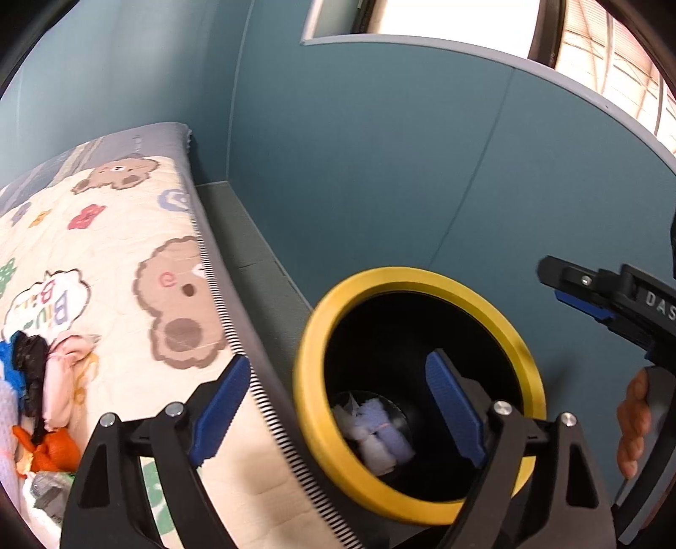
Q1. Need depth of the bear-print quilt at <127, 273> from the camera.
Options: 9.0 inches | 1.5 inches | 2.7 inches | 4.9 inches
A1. 9.0 inches

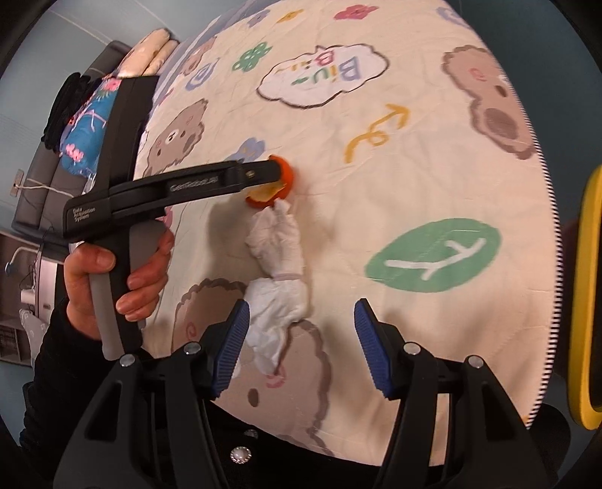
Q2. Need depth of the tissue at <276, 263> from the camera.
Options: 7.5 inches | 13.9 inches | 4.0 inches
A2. 7.5 inches

